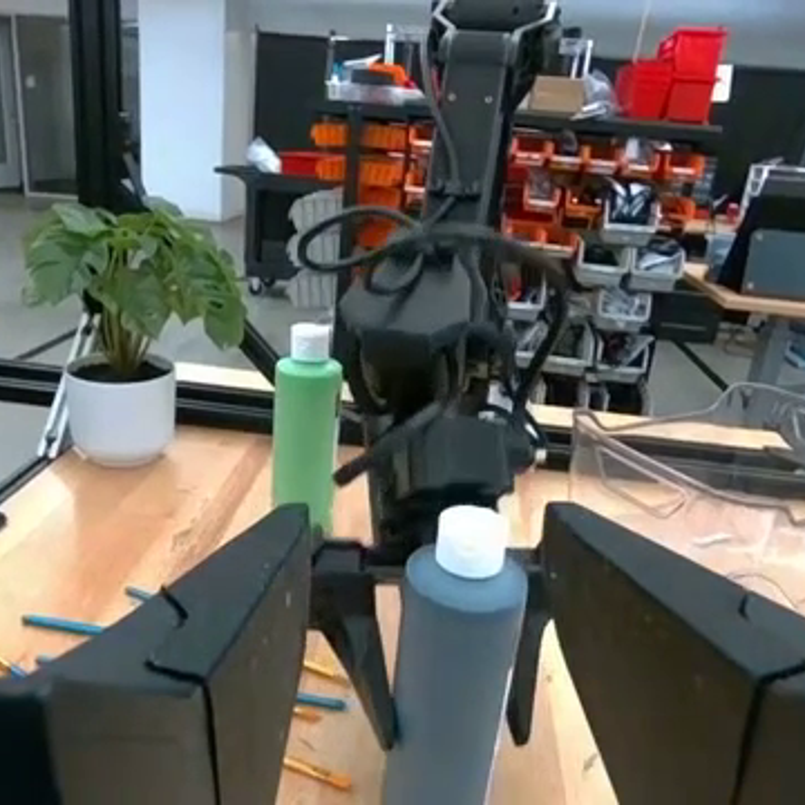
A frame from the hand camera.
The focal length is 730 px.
* **jaw alignment to the white cap at (472, 528) (centimeters; use signs: + is right and up):** (3.5, -8.8)
* **pre-approach end effector alignment for the grey-blue bottle at (463, 584) (centimeters; count right and up as positive):** (3.1, -10.8)
* **the green bottle at (309, 372) sideways correction (centimeters; count right as positive):** -4.4
